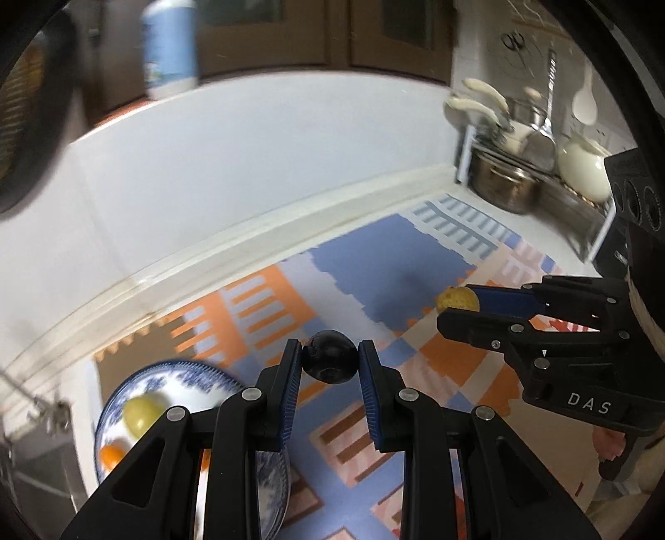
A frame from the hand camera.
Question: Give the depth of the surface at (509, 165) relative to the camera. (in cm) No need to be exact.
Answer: Roughly 41 cm

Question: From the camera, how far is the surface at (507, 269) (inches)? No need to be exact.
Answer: Roughly 13 in

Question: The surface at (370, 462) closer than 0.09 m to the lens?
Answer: No

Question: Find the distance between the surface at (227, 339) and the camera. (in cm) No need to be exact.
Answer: Roughly 26 cm

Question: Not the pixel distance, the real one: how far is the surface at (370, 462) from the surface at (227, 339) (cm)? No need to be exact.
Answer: Roughly 19 cm

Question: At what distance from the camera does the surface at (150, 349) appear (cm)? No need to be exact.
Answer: Roughly 24 cm

